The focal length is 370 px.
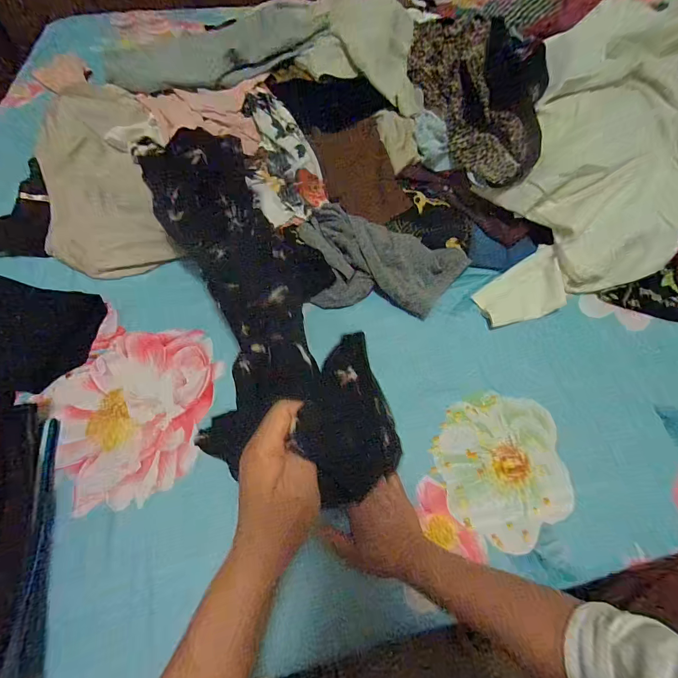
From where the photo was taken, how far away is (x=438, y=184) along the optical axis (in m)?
0.689

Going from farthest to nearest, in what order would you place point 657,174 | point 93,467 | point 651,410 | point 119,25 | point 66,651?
point 119,25 → point 657,174 → point 651,410 → point 93,467 → point 66,651

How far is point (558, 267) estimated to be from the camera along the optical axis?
595 millimetres

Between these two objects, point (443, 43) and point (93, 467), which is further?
point (443, 43)

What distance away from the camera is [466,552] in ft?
1.401

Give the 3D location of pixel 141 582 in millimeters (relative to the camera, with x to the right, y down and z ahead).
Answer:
(-213, 263, 396)

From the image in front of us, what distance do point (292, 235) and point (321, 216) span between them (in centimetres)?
6.4

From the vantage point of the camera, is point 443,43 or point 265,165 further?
point 443,43

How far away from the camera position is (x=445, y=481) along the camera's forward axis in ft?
1.518

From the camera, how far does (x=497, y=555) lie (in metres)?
0.424

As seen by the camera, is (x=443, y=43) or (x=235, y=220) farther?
(x=443, y=43)

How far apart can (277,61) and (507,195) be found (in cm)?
55.2

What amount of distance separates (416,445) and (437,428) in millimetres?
37

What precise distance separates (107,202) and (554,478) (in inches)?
32.75

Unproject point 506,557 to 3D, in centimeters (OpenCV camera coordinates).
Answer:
(19.4, 25.2, 42.3)

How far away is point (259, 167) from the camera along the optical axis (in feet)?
2.112

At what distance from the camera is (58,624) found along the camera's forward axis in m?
0.371

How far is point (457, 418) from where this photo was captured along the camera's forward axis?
0.503 meters

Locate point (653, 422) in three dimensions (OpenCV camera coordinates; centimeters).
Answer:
(42.8, 11.4, 49.9)

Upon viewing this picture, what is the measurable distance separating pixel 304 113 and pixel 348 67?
14.3 centimetres

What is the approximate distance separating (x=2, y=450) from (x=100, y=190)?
1.595 ft

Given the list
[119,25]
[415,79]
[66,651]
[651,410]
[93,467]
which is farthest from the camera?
[119,25]

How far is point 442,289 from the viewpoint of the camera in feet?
1.966
